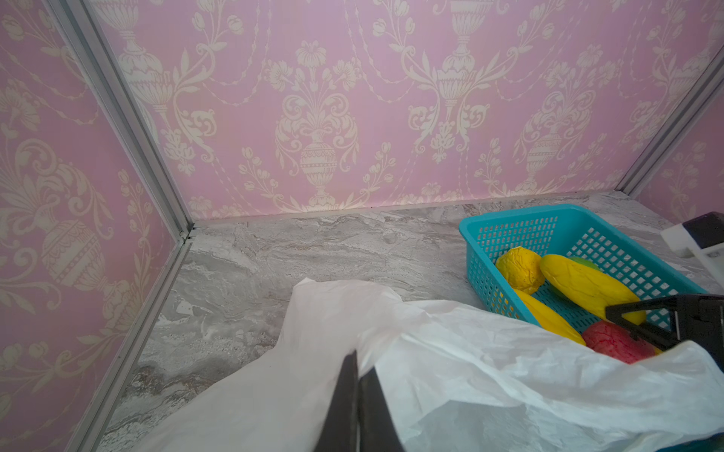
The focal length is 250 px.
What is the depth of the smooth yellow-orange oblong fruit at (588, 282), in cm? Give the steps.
True size: about 5.4 cm
Edge pixels: (577, 304), (595, 269)
Size in pixels = sqrt((595 - 577)^2 + (304 - 269)^2) = 39 px
Depth = focal length * true size / size in pixels = 250 * 5.4 / 39 = 34.6 cm
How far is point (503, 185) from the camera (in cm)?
68.0
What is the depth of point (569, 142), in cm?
63.1
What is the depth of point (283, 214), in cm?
61.7
